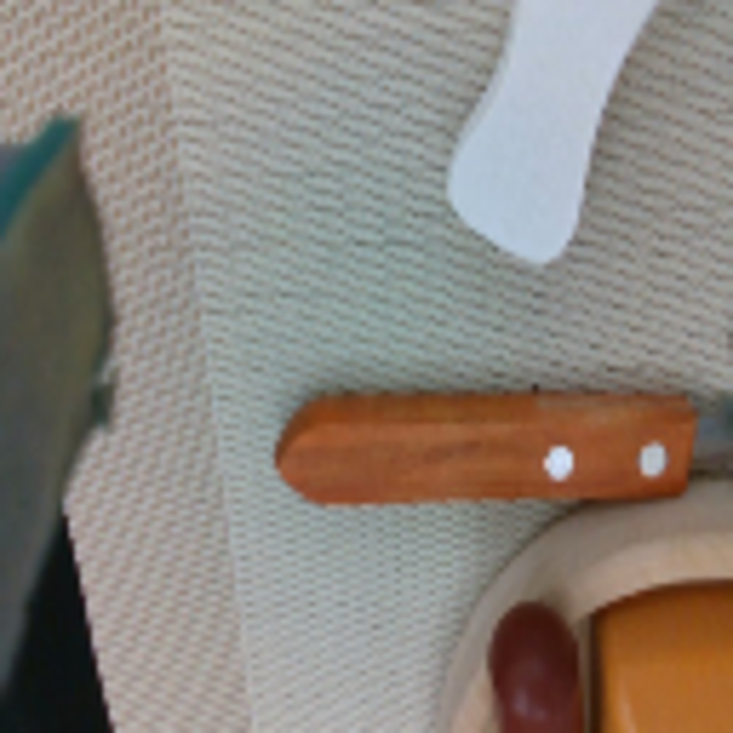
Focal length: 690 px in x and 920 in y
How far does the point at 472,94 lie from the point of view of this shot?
I'd estimate 168 millimetres.
